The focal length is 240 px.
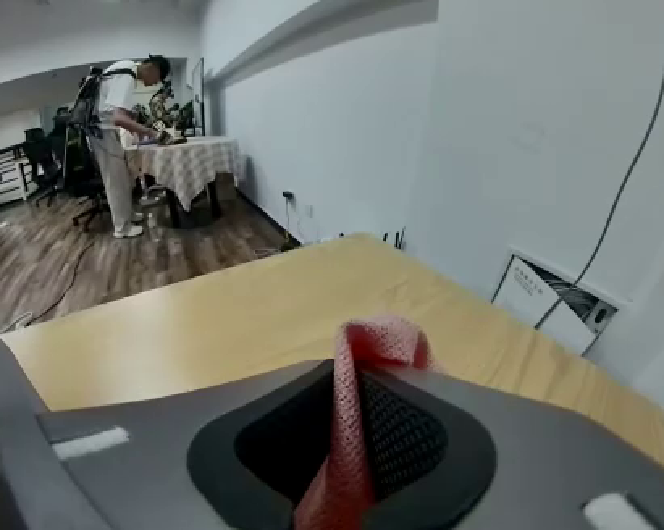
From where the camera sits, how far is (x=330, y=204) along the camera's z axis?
1304 mm

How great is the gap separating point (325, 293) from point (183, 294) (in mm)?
175

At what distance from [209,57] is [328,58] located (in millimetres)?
2729

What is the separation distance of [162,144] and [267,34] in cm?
121.5

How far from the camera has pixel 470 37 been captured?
15.79 inches

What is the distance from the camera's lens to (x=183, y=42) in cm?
290.5

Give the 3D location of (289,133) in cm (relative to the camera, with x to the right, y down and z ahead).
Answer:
(-28.5, -85.2, 144.5)

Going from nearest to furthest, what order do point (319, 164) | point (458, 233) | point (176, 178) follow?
1. point (458, 233)
2. point (319, 164)
3. point (176, 178)

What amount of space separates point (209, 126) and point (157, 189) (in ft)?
4.546

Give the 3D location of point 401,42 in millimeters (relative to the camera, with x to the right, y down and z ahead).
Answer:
(238, -784, 639)

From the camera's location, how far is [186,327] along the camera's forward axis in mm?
239

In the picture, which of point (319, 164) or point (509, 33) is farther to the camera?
point (319, 164)

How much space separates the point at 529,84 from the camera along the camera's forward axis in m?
0.353

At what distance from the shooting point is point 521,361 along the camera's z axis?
0.208m

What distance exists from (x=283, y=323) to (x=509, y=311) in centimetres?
59.4

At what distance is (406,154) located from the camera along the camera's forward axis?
806mm

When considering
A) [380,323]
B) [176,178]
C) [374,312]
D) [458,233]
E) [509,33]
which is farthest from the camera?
[176,178]

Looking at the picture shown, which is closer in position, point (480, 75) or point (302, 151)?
point (480, 75)

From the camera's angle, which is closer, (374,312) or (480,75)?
(374,312)

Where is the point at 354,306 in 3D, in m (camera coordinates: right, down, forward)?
(0.026, 0.048, 0.284)

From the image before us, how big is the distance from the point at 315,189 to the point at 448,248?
0.919 meters

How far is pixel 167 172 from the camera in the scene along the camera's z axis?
62.04 inches

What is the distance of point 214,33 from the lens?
2059mm
